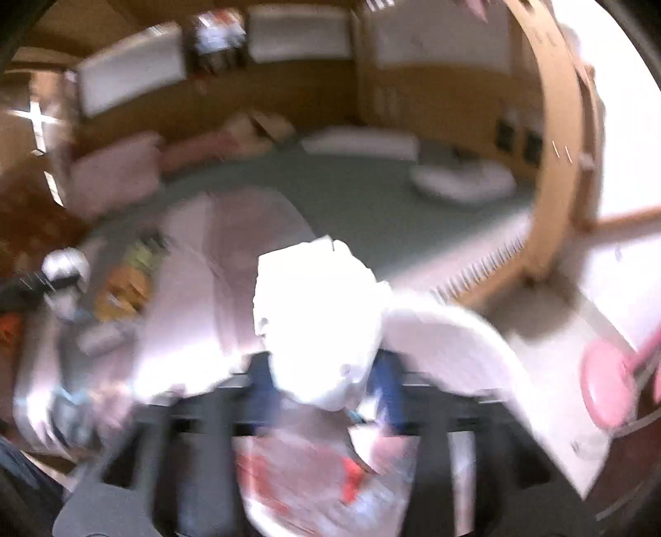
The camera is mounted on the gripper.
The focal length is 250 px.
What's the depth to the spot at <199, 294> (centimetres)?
Looks like 38.9 centimetres.
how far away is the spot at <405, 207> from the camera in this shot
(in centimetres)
It's 58.3 centimetres away.
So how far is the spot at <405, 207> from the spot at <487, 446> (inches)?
It's about 23.1 inches.
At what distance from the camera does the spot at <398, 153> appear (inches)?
About 37.3 inches from the camera.
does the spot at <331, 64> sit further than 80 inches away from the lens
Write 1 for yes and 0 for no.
0
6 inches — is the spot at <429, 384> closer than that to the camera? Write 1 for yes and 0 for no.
1
